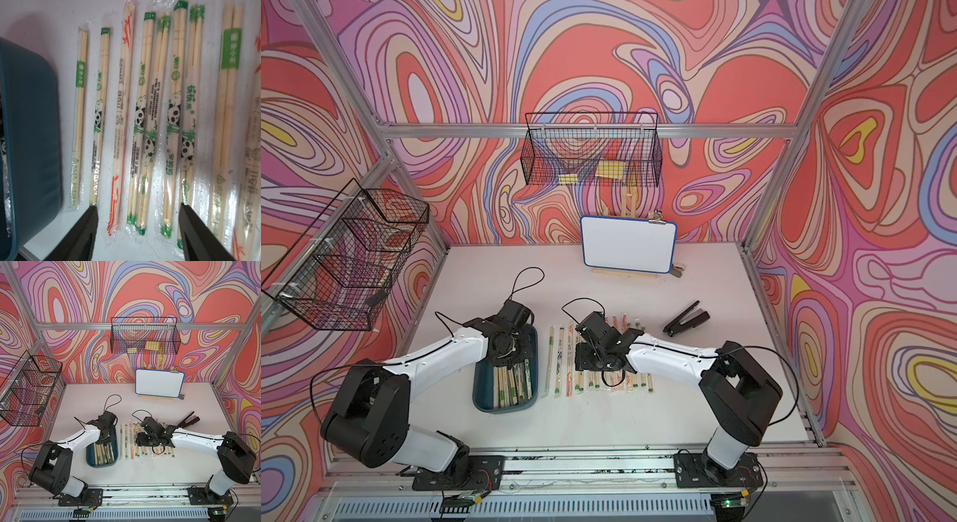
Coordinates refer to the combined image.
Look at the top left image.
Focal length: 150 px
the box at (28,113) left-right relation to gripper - left
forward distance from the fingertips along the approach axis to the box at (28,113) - 8.2cm
